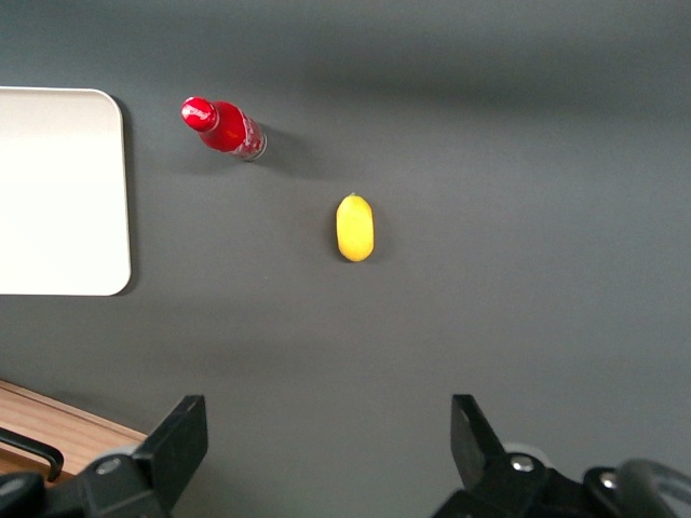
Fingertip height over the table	16.2 inches
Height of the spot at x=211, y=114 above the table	6.4 inches
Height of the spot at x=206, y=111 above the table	6.6 inches
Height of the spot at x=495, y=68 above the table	0.0 inches
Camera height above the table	21.9 inches
